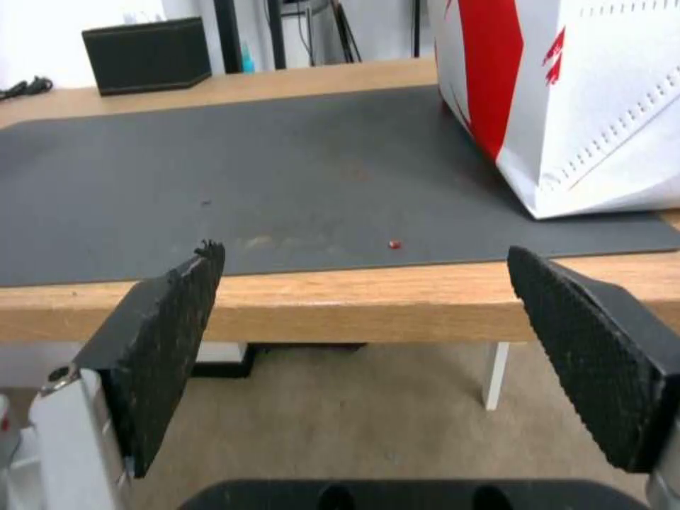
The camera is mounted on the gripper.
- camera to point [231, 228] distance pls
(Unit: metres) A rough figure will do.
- 0.28 metres.
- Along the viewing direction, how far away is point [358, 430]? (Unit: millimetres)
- 1037 millimetres.
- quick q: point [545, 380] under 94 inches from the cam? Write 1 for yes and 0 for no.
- 1
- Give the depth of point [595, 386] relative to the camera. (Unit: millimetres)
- 84 millimetres.
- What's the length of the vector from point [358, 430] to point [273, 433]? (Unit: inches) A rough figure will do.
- 10 inches.
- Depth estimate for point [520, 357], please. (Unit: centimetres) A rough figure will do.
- 116 centimetres.
